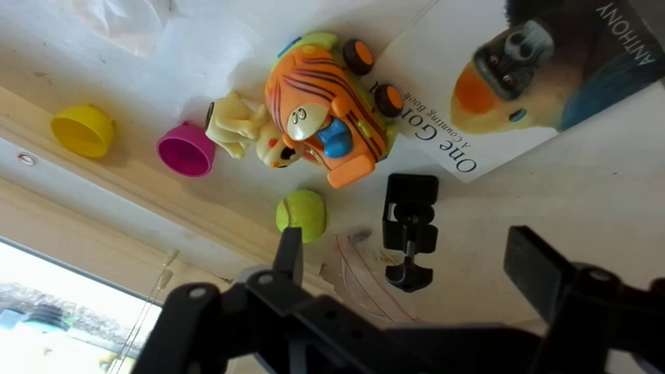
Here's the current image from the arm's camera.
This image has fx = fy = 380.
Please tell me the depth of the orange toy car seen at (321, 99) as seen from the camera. 282 mm, roughly.
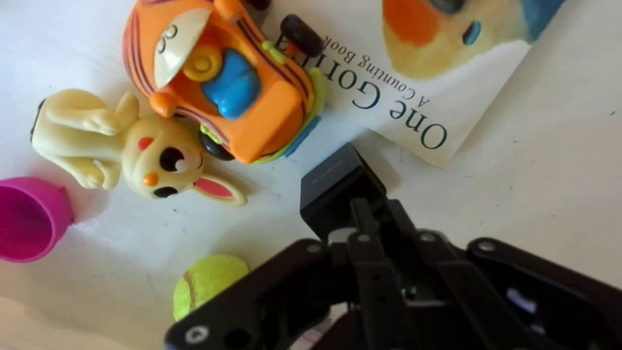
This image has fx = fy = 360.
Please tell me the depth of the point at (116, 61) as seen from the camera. 237 mm, roughly.
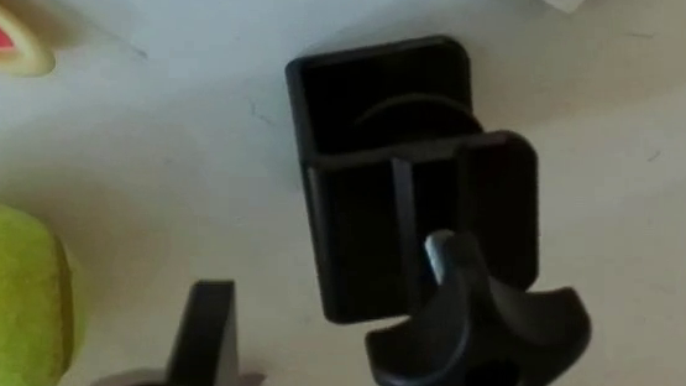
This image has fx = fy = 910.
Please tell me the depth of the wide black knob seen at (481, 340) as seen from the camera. 163 mm, roughly.
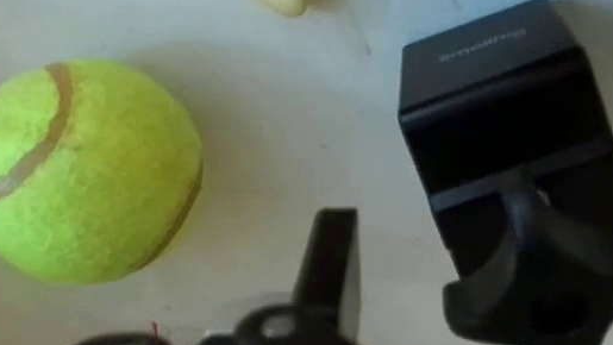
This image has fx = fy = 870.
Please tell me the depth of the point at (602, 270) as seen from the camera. 176 mm, roughly.
